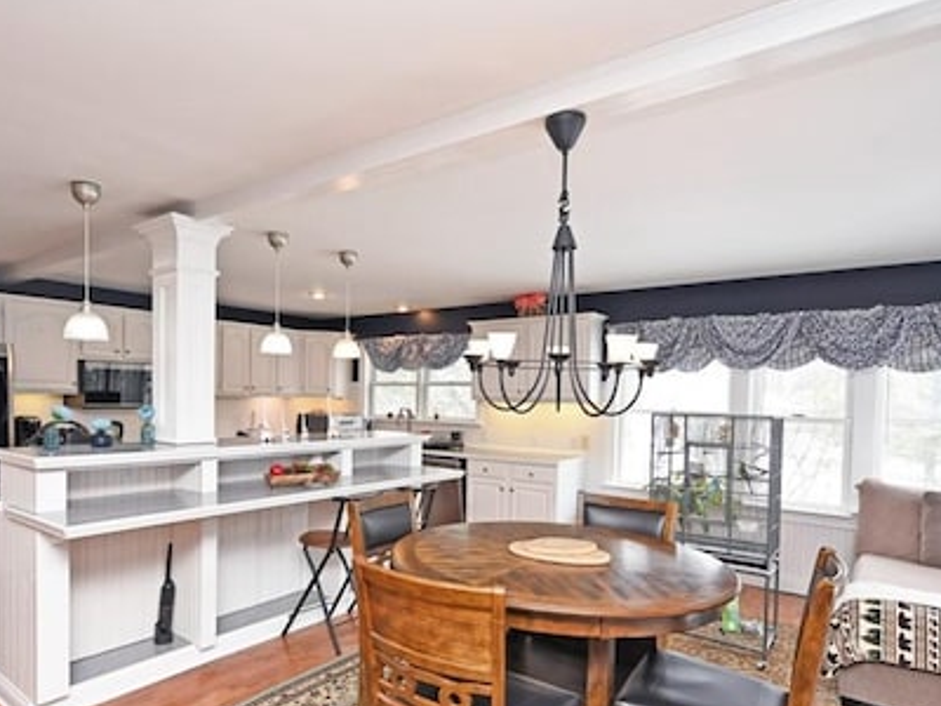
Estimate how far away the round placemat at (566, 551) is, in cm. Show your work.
Opposite edges: (508, 545), (610, 555)
True size ≈ 36.2 cm
Size in the image = sqrt((610 - 508)^2 + (555 - 545)^2) = 102 px
Focal length ≈ 650 px
Depth = focal length * true size / size in the image = 650 * 36.2 / 102 = 230.7 cm
